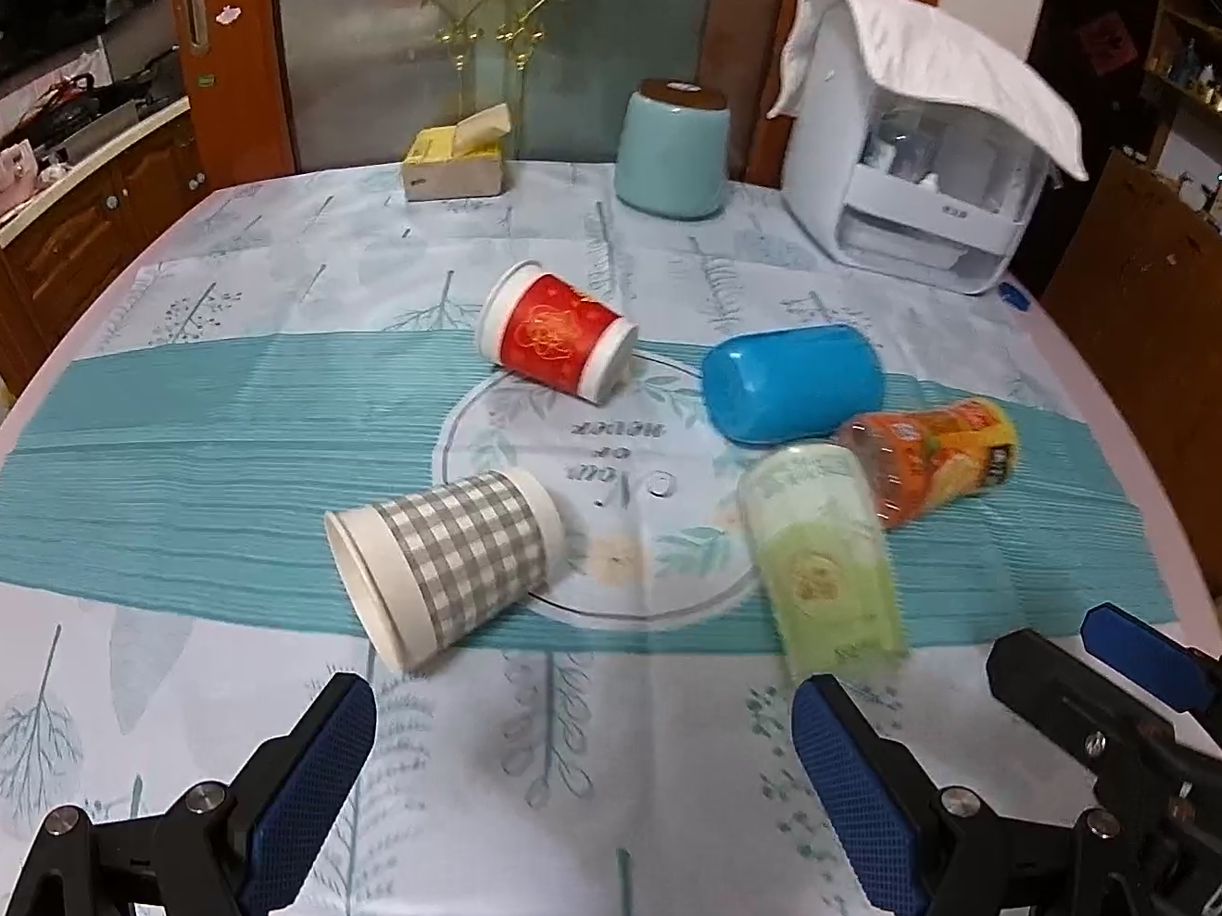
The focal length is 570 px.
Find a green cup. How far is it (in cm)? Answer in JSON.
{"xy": [820, 563], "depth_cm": 22.1}
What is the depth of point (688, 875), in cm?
19.5
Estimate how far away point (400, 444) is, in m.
0.312
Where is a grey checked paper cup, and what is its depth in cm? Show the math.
Position in the image: (447, 566)
Edges: (430, 489), (477, 629)
Apparent size = sqrt((477 - 430)**2 + (629 - 489)**2) = 148 px
True size ~ 5.8 cm
Depth = focal length * true size / apparent size = 570 * 5.8 / 148 = 22.3 cm
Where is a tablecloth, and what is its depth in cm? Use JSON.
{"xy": [580, 872], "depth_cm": 19.5}
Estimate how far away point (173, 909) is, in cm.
4.6
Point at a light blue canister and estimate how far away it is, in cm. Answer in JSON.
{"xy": [673, 146], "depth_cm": 44.1}
